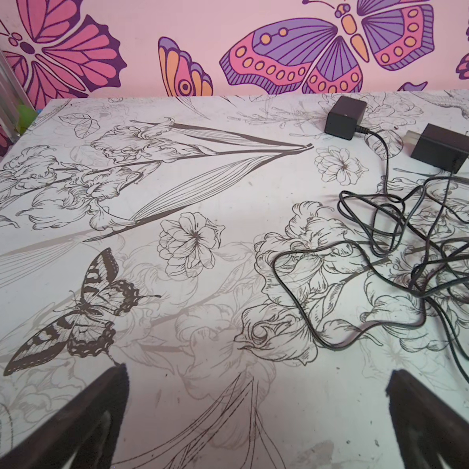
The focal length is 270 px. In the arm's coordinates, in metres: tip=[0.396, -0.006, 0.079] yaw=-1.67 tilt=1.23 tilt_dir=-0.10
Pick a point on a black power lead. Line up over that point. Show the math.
Black power lead: pixel (388, 205)
Going straight down, the gripper lands at: (252, 427)
Error right in the picture ≈ 0.127 m
Error up in the picture ≈ 0.159 m
Picture right, in the arm's axes = (cos(yaw), sin(yaw)) = (cos(-1.67), sin(-1.67)) = (-0.099, -0.995)
Picture up, in the arm's axes = (-sin(yaw), cos(yaw)) = (0.995, -0.099)
Move = error right · picture right + error up · picture up = 0.127 · (-0.099, -0.995) + 0.159 · (0.995, -0.099) = (0.146, -0.142) m
Target = tip + move = (0.396, -0.006) + (0.146, -0.142) = (0.542, -0.148) m
Distance to move = √(0.146² + (-0.142)²) = 0.204 m
Lined up before the move (within 0.02 m)? 0.204 ≥ 0.02, so no
